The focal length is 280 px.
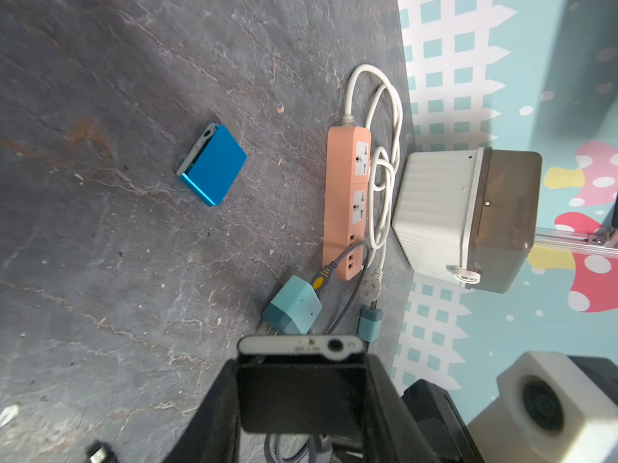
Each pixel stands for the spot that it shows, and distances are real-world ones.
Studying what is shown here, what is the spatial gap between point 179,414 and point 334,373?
5.90 inches

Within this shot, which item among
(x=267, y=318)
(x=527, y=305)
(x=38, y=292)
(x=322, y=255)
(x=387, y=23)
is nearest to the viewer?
(x=38, y=292)

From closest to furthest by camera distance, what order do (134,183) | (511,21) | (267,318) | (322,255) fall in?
(134,183)
(267,318)
(322,255)
(511,21)

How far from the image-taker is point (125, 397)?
0.14 m

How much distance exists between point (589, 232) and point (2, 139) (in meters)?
1.04

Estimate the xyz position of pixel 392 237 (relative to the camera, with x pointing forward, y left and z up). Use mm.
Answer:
(568, -168, -11)

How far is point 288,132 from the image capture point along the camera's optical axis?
23.1 centimetres

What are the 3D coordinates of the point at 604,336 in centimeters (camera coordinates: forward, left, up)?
(65.5, -66.0, -22.1)

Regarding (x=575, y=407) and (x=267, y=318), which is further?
(x=267, y=318)

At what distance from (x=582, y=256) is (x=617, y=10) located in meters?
0.57

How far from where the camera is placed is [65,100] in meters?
0.10

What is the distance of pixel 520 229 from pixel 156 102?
20.48 inches

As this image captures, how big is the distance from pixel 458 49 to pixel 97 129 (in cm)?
57.9

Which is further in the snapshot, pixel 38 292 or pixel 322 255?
pixel 322 255

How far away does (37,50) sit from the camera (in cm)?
9.5

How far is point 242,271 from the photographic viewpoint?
0.21 metres

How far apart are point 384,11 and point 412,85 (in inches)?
8.91

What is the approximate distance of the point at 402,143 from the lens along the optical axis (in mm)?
537

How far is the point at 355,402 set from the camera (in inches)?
3.26

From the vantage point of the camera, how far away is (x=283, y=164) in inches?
9.19

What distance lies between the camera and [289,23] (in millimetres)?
212

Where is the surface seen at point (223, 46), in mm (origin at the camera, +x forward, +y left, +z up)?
(164, 53, 107)

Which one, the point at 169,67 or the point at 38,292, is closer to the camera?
the point at 38,292
